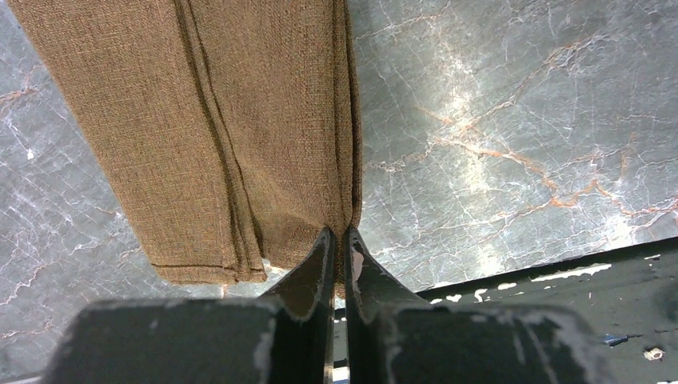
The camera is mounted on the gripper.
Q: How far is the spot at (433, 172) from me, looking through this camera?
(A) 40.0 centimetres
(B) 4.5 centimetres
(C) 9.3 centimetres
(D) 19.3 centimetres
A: (D)
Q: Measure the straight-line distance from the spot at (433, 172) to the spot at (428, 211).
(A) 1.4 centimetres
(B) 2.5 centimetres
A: (B)
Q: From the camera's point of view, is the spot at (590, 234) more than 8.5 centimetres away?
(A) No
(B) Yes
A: (B)
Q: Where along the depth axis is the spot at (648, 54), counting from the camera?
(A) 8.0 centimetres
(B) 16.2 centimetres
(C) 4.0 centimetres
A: (B)
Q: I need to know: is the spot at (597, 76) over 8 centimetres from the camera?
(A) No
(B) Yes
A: (B)
